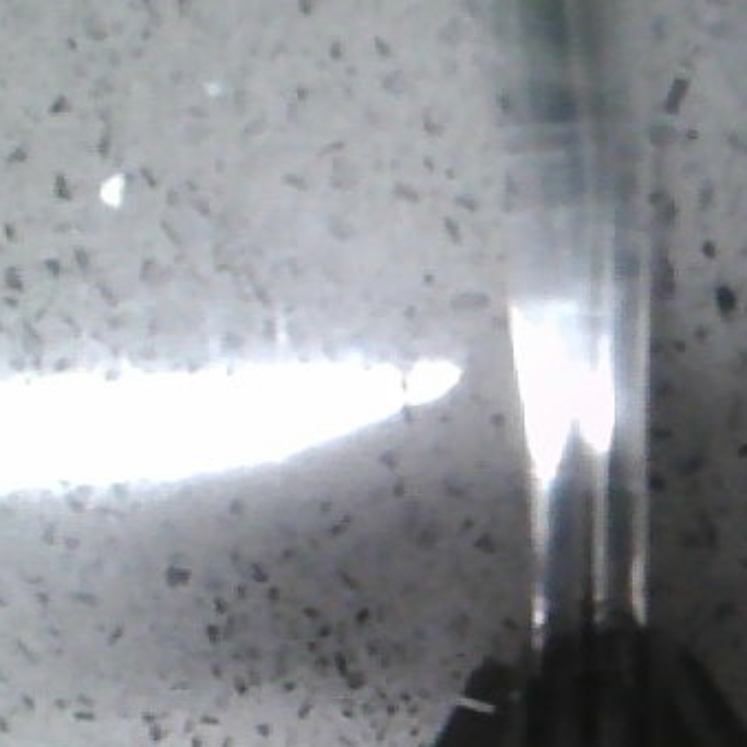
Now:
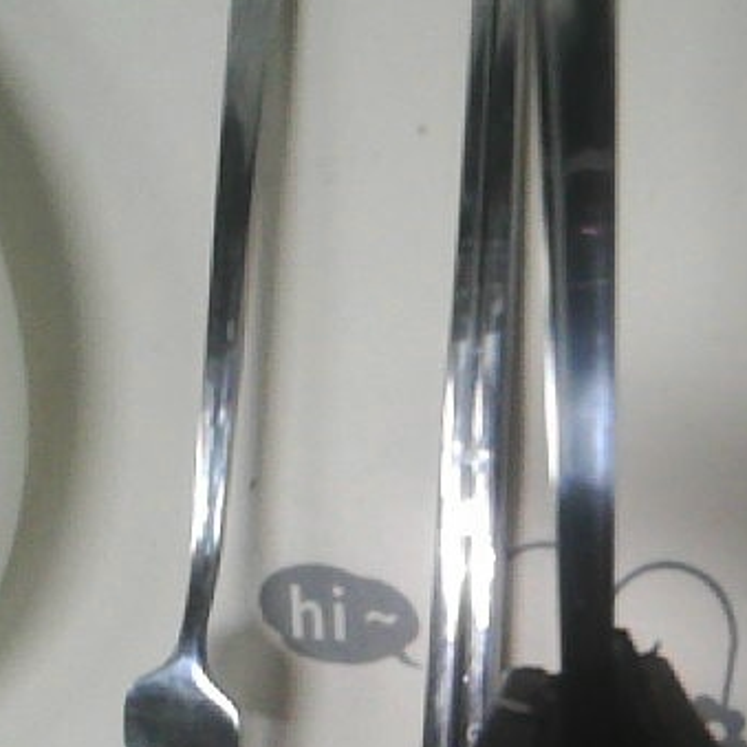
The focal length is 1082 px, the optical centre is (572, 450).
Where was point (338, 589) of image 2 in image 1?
out of view
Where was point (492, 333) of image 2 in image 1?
out of view
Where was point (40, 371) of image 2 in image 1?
out of view
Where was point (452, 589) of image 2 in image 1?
out of view
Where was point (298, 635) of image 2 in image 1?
out of view
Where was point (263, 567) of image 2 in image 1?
out of view
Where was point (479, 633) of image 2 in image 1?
out of view
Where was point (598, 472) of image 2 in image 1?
moved
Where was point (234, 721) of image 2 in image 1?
out of view
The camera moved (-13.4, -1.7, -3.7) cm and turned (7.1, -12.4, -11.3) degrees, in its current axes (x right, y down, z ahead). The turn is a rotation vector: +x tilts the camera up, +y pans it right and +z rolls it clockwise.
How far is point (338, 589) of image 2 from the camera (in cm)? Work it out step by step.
Same point in image 1: out of view, so can't triangulate
Estimated depth ≈ 20.1 cm
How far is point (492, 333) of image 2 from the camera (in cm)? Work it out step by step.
Same point in image 1: out of view, so can't triangulate
Estimated depth ≈ 18.5 cm
